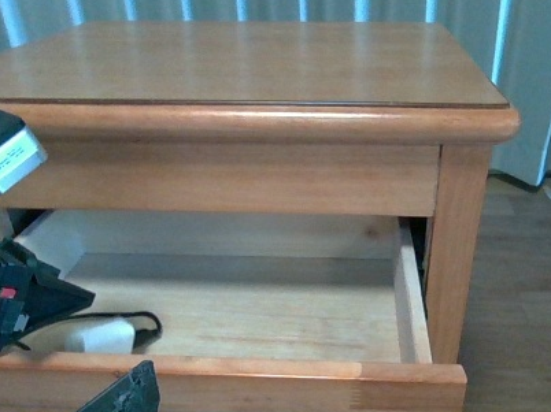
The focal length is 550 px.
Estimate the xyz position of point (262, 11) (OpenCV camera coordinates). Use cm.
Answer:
(-2.7, -45.5, 133.0)

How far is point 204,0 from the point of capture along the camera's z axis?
1.340m

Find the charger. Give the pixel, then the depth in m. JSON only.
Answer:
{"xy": [95, 337], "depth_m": 0.449}

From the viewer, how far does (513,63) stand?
1.276 meters

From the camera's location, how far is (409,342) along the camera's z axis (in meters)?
0.387

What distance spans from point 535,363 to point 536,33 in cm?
78.1

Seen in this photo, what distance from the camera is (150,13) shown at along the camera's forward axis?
1.362m

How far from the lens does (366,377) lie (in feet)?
0.908

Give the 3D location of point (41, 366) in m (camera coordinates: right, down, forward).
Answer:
(-0.127, 0.088, 0.303)

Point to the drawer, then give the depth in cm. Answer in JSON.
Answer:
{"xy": [300, 382], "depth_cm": 28.2}

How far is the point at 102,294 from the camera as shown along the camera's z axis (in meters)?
0.543

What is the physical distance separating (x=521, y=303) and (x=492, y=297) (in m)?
0.052

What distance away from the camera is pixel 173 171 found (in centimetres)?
43.4

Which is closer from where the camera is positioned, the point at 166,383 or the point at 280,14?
the point at 166,383

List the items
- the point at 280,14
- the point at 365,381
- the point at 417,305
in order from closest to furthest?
the point at 365,381
the point at 417,305
the point at 280,14

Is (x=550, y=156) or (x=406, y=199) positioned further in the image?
(x=550, y=156)

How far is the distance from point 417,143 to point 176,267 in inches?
11.71

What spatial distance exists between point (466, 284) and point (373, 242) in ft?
0.421

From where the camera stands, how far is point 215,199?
1.446 ft
